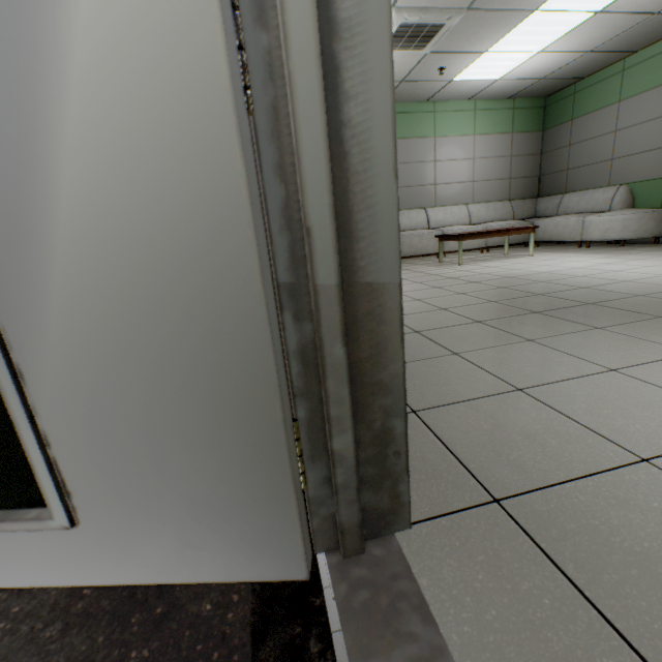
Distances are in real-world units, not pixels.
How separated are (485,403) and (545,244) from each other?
8335 millimetres

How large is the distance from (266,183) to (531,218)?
9487mm

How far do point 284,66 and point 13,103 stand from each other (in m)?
0.41

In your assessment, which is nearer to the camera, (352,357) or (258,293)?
(258,293)

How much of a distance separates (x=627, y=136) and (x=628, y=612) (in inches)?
339

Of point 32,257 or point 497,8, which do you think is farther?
point 497,8

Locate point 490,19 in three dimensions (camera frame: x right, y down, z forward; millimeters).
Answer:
(2146, -4188, 4445)

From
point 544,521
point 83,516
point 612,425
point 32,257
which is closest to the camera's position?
point 32,257

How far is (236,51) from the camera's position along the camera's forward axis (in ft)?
1.63

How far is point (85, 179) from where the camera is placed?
20.3 inches

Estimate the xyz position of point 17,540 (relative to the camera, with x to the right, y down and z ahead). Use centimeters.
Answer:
(-70, 47, 74)

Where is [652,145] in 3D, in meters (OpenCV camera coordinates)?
(5.70, -3.29, 5.87)

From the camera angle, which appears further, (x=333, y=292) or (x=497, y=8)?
(x=497, y=8)

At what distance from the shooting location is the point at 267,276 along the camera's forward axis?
57 cm

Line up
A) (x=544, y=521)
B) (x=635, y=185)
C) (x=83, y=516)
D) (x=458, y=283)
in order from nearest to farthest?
(x=83, y=516), (x=544, y=521), (x=458, y=283), (x=635, y=185)

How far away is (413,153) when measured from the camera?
7430 millimetres

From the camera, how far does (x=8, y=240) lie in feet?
1.80

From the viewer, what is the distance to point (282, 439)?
2.07 feet

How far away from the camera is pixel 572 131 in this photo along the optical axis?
23.8 feet

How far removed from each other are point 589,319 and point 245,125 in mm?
2630

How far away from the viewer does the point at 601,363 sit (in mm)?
1625

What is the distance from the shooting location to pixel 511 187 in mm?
8133

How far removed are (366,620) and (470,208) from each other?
862 centimetres
